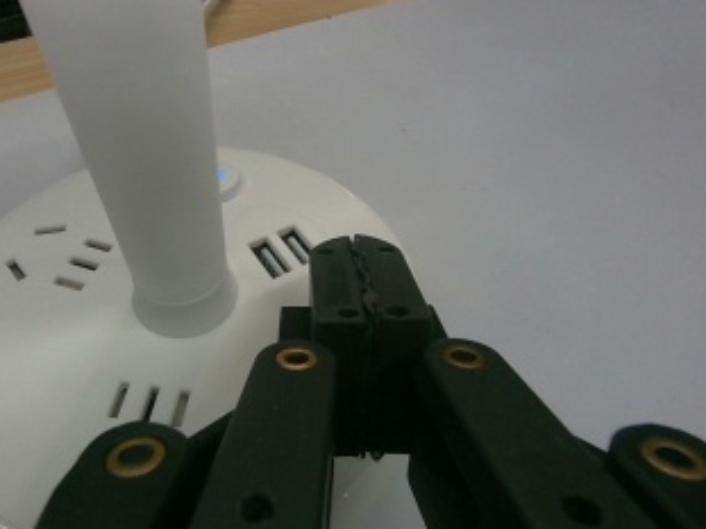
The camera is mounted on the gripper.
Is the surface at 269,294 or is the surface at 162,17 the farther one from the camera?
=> the surface at 269,294
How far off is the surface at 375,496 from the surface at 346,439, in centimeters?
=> approximately 3.6 cm
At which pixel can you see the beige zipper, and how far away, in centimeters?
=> There isn't a beige zipper in this view.
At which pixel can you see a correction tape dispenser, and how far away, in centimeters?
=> This image doesn't seem to have a correction tape dispenser in it.
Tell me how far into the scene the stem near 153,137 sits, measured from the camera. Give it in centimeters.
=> approximately 6.9 cm
